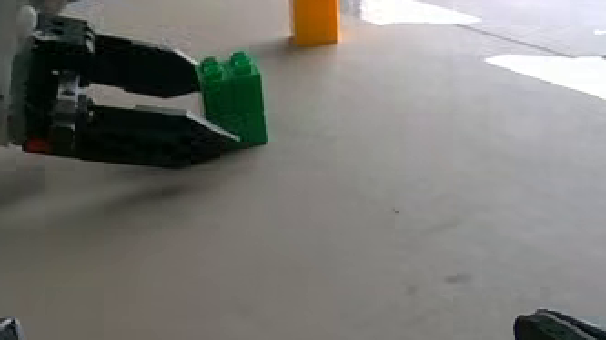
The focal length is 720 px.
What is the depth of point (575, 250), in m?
0.264
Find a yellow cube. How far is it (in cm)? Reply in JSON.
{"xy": [312, 10], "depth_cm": 49.9}
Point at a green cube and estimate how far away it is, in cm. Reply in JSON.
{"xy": [235, 97], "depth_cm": 36.1}
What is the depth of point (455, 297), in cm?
25.1
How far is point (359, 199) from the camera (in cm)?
31.7
